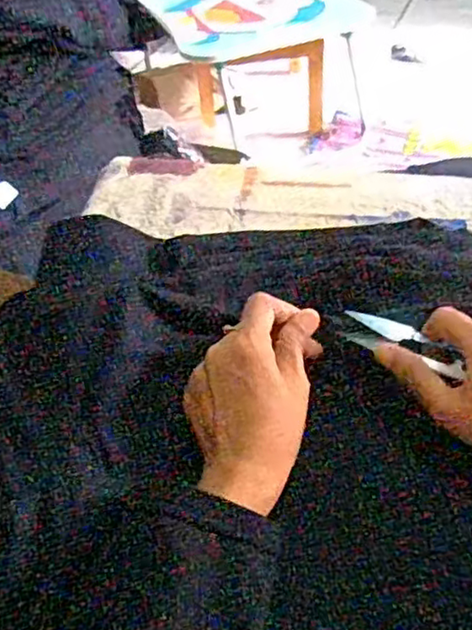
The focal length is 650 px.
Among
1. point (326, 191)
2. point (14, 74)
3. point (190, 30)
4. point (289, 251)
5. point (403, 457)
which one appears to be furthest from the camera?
point (190, 30)

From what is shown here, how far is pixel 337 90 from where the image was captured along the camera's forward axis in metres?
1.348

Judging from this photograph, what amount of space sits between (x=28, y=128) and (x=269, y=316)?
644mm

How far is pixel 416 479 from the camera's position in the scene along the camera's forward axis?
1.290 feet

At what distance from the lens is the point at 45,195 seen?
0.926 m

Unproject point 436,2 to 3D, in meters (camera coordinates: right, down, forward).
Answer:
(0.565, -0.883, 1.902)

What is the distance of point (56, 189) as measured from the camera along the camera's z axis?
0.943m

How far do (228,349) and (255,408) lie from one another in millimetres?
41

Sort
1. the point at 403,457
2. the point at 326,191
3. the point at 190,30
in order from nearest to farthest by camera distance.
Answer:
1. the point at 403,457
2. the point at 326,191
3. the point at 190,30

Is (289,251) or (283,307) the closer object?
(283,307)

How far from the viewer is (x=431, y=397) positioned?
0.393m

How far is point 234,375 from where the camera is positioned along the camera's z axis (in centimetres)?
38.1

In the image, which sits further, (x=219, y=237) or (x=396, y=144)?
(x=396, y=144)

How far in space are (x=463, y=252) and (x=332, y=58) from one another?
96.5 centimetres

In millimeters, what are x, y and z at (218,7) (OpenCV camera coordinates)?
(-35, -594, 1293)

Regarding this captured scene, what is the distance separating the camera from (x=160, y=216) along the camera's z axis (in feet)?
1.915

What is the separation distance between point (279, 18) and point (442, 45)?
2.137 ft

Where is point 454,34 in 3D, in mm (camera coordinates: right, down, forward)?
(589, -754, 1811)

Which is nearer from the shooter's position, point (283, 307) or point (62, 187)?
point (283, 307)

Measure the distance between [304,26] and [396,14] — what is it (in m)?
0.787

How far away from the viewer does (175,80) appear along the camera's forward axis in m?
1.553

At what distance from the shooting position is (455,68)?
5.537 feet

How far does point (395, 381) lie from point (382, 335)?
0.032 meters
